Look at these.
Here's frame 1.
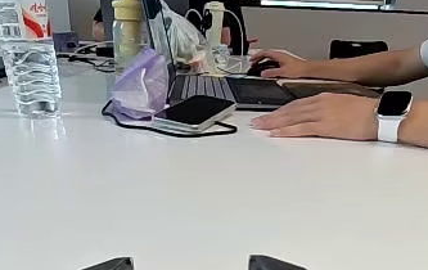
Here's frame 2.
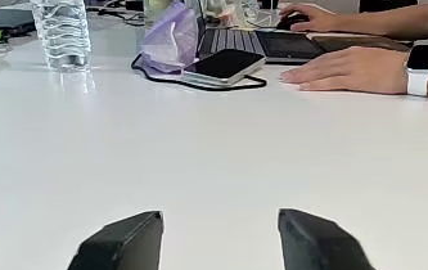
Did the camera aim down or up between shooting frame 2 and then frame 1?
Up
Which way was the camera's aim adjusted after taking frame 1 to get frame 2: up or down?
Down
